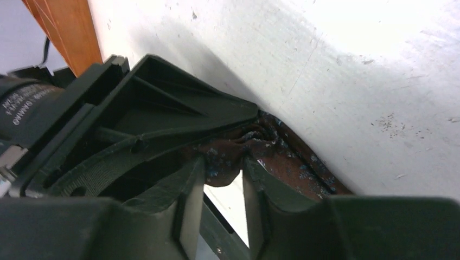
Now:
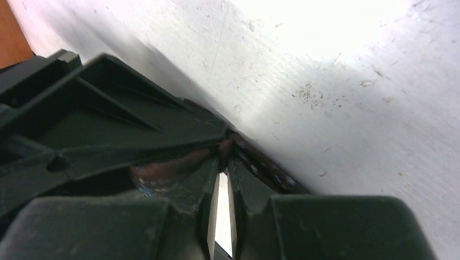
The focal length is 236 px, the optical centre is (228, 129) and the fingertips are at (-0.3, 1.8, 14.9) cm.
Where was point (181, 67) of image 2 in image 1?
[256, 89]
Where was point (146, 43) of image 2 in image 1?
[224, 66]
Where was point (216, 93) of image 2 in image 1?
[289, 115]
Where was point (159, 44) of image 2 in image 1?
[238, 68]
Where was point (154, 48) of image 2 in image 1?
[232, 70]
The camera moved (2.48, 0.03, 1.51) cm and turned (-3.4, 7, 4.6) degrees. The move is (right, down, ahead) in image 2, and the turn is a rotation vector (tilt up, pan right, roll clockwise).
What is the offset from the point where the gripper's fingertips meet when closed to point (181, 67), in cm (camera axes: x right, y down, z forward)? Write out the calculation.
Same point in image 1: (256, 89)
Lens distortion: small
With the camera's turn undone = (256, 89) rotated by (3.4, -7, -4.6) degrees = (223, 74)
Parallax in x = 223 − 181 = 42 px
Pixels from centre = 223 − 228 = -5 px
Depth = (focal length × move right − pixels from centre × move ahead) ÷ parallax = (236 × 2.48 − (-5) × 1.51) ÷ 42 = (585.28 − (-7.55)) ÷ 42 = 592.83 ÷ 42 = 14.1 cm
Right of the camera = (x − centre x) × depth ÷ focal length = (181 − 228) × 14.1 ÷ 236 = -2.8 cm
Down from the camera = (y − centre y) × depth ÷ focal length = (67 − 129) × 14.1 ÷ 236 = -3.7 cm
From the fingertips = (right, down, depth) − fingertips = (-2.8, -3.7, 14.1) − (-0.3, 1.8, 14.9) = (-2.5, -5.5, -0.8) cm
Between the fingers? no
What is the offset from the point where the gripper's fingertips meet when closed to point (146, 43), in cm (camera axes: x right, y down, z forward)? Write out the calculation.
Same point in image 1: (224, 66)
Lens distortion: small
With the camera's turn undone = (224, 66) rotated by (3.4, -7, -4.6) degrees = (189, 52)
Parallax in x = 189 − 146 = 43 px
Pixels from centre = 189 − 228 = -39 px
Depth = (focal length × move right − pixels from centre × move ahead) ÷ parallax = (236 × 2.48 − (-39) × 1.51) ÷ 43 = (585.28 − (-58.89)) ÷ 43 = 644.17 ÷ 43 = 15.0 cm
Right of the camera = (x − centre x) × depth ÷ focal length = (146 − 228) × 15.0 ÷ 236 = -5.2 cm
Down from the camera = (y − centre y) × depth ÷ focal length = (43 − 129) × 15.0 ÷ 236 = -5.5 cm
From the fingertips = (right, down, depth) − fingertips = (-5.2, -5.5, 15.0) − (-0.3, 1.8, 14.9) = (-4.9, -7.3, 0.1) cm
Between the fingers? no
